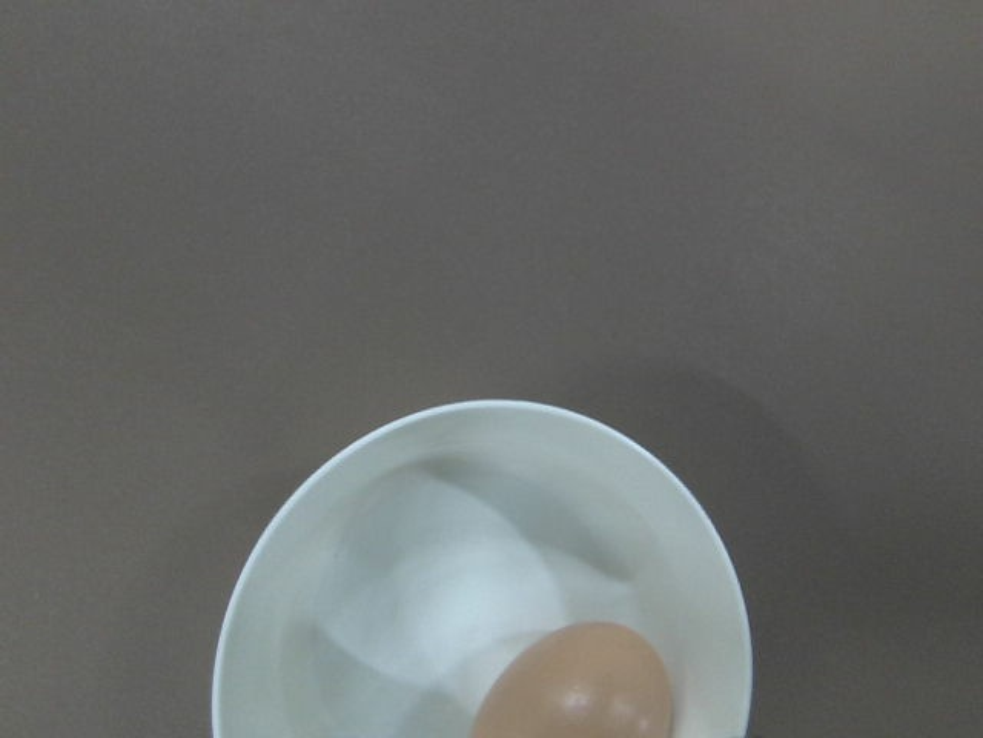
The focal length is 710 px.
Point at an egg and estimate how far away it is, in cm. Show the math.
Position in the image: (592, 680)
Endpoints: (496, 680), (668, 680)
Apparent size = 668 - 496 = 172 px
Real size ≈ 4.2 cm
Depth = focal length × real size / apparent size = 710 × 4.2 / 172 = 17.3 cm
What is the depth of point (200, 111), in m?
0.201
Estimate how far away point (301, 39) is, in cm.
20.9
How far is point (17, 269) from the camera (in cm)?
18.9
